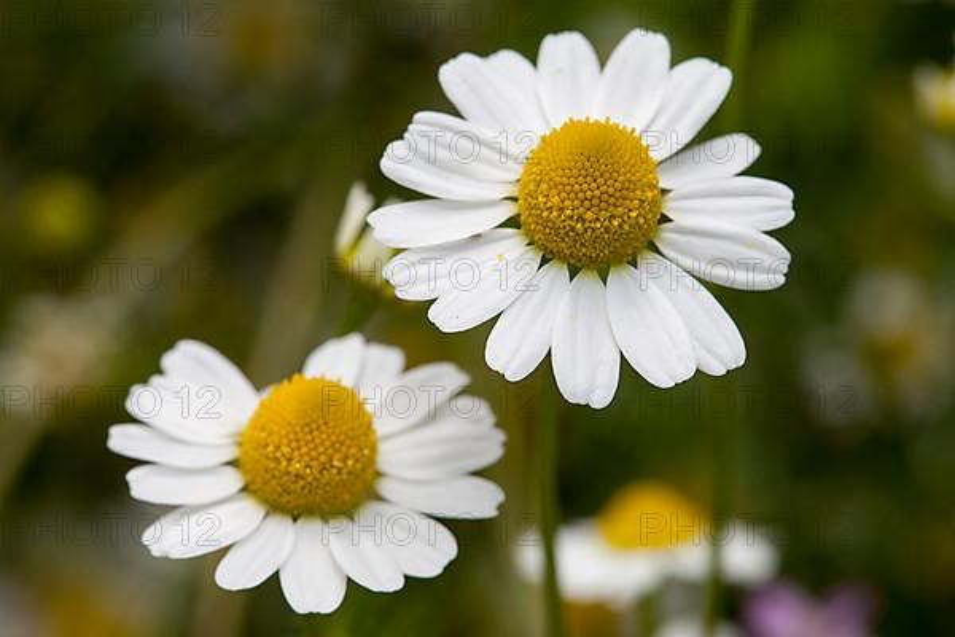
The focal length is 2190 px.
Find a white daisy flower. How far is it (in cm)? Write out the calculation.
Position in the image: (583, 214)
Edges: (385, 153), (783, 274)
Apparent size = sqrt((783 - 385)^2 + (274 - 153)^2) = 416 px
Physical size ≈ 2.4 cm
Depth = focal length * physical size / apparent size = 2190 * 2.4 / 416 = 12.6 cm
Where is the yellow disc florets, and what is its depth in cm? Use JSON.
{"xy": [589, 193], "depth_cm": 12.7}
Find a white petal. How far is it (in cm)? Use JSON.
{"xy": [436, 220], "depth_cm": 12.7}
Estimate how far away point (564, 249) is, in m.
0.127
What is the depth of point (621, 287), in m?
0.126
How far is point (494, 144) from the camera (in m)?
0.130
